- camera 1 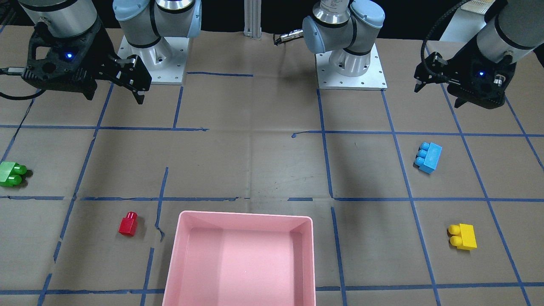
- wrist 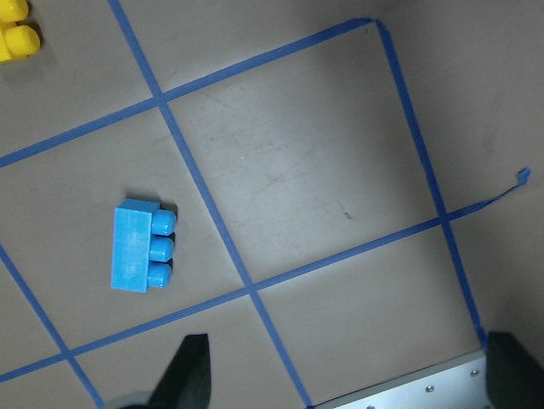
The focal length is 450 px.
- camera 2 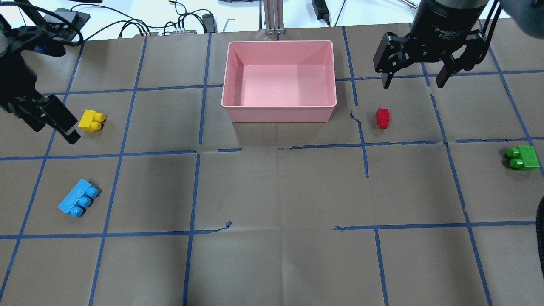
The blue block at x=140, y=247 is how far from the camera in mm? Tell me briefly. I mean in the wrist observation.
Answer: The depth of the blue block at x=140, y=247 is 445 millimetres.
